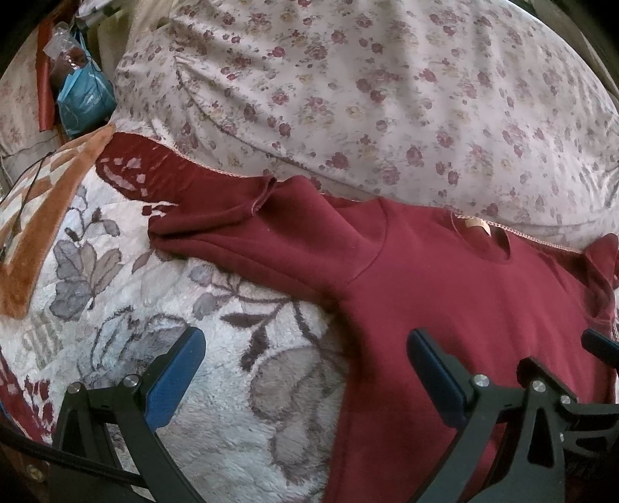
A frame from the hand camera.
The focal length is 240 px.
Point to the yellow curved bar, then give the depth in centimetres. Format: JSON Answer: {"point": null, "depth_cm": null}
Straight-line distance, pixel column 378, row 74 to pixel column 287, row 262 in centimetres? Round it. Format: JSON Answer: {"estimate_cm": 32}
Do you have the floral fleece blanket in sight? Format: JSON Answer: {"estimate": true}
